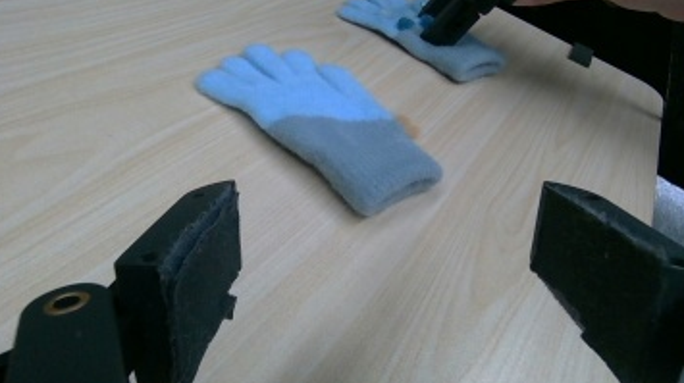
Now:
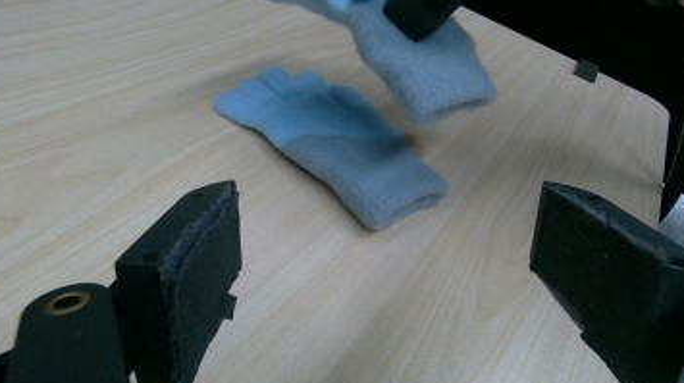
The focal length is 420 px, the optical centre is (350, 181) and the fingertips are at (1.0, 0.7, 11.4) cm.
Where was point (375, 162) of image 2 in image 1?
[367, 145]
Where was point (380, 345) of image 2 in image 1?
[371, 337]
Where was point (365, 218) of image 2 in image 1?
[355, 204]
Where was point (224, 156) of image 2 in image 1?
[206, 138]
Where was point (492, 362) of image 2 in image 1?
[487, 354]
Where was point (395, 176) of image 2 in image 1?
[388, 160]
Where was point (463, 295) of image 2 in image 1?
[457, 284]
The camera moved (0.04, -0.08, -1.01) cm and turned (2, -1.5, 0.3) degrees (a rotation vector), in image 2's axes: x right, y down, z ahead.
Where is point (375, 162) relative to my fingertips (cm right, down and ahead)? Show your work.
Same point in image 1: (367, 145)
Lens distortion: small
Corrected for the turn = (367, 145) rotated by (-2, 1.5, -0.3) degrees = (378, 160)
Disparity in x = 378 - 375 = 3 px, too small to triangulate
Depth by eye ~ 21.1 cm
Right of the camera = (x - centre x) * depth / focal length = (375 - 350) * 21.1 / 420 = 1.3 cm
Down from the camera = (y - centre y) * depth / focal length = (162 - 181) * 21.1 / 420 = -1.0 cm
From the fingertips = (right, down, depth) - fingertips = (1.3, -1.0, 21.1) - (1.0, 0.7, 11.4) = (0.3, -1.7, 9.7) cm
If I closed now, would that point be between the fingertips? no
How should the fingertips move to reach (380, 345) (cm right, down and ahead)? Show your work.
Same point in image 1: (371, 337)
Lens distortion: small
Corrected for the turn = (371, 337) rotated by (-2, 1.5, -0.3) degrees = (383, 354)
Disparity in y = 354 - 345 = 9 px, too small to triangulate
Depth by eye ~ 15.9 cm
Right of the camera = (x - centre x) * depth / focal length = (380 - 350) * 15.9 / 420 = 1.1 cm
Down from the camera = (y - centre y) * depth / focal length = (345 - 181) * 15.9 / 420 = 6.2 cm
From the fingertips = (right, down, depth) - fingertips = (1.1, 6.2, 15.9) - (1.0, 0.7, 11.4) = (0.1, 5.5, 4.5) cm
If I closed now, would that point be between the fingertips? no
